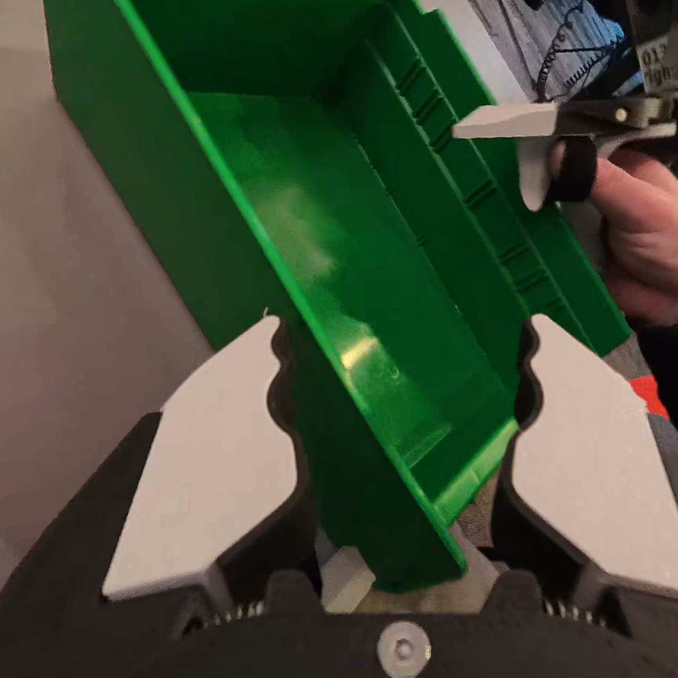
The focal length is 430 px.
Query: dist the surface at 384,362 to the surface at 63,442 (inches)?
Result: 6 inches
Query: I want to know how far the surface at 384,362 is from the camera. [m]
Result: 0.27 metres
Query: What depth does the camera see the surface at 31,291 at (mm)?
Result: 200 millimetres
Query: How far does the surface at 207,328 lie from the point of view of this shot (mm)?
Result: 216 millimetres
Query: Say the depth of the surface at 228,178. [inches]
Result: 6 inches
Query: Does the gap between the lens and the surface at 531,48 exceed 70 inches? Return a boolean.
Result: true
